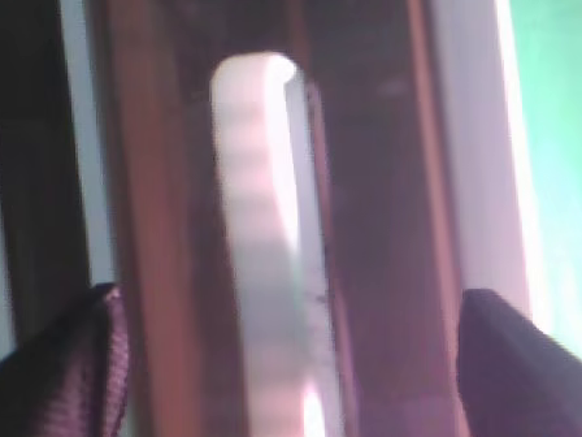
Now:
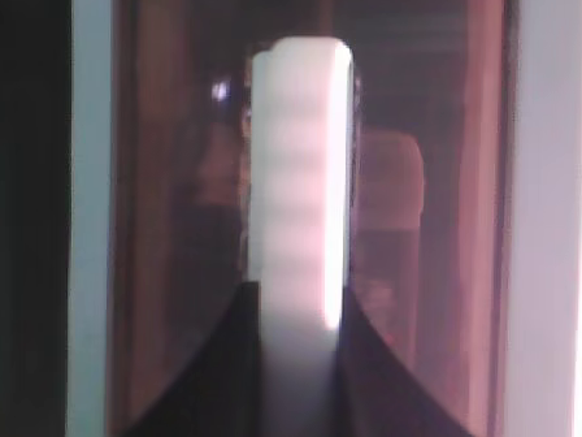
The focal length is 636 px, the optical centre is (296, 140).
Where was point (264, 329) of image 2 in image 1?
moved
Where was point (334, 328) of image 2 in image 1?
moved
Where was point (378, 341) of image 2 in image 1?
on the gripper
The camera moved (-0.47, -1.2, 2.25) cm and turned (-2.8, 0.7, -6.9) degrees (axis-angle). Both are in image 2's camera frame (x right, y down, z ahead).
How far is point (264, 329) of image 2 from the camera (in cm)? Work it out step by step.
Match in image 1: it moved, so can't triangulate
Depth ≈ 9.8 cm
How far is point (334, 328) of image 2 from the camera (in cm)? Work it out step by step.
Match in image 1: it moved, so can't triangulate
Depth ≈ 9.7 cm
